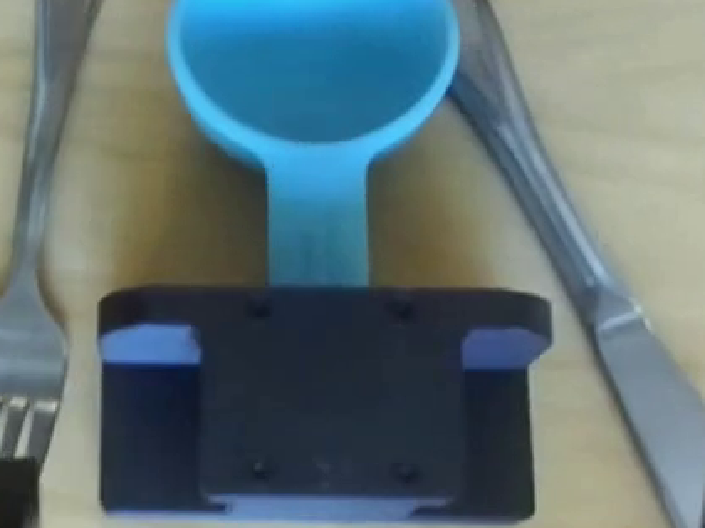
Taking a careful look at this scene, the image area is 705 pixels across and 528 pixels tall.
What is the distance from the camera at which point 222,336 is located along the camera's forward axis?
24.9cm

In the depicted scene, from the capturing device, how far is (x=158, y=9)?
0.345 metres

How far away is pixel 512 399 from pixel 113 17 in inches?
6.13

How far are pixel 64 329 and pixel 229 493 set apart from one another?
83mm

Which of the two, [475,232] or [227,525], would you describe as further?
[475,232]

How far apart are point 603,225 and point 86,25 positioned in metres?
0.147

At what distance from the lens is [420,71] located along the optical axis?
296mm

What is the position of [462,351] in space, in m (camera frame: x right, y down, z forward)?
(0.021, 0.018, 0.255)

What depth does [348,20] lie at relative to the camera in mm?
305

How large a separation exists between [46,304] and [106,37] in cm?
8.2

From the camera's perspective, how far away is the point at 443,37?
29.7 centimetres

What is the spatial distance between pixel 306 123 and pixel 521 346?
0.235ft

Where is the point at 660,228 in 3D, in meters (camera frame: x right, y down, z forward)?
(0.076, -0.008, 0.330)

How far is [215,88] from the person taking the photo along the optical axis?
28.9cm

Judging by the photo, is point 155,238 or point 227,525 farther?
point 155,238

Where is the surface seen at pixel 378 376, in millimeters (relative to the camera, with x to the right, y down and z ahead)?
(5, 23, 249)

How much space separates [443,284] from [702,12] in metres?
0.111

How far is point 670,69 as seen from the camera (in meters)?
0.352

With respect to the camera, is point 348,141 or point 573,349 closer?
point 348,141

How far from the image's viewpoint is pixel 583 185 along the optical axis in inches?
13.13

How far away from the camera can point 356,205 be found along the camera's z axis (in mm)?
288
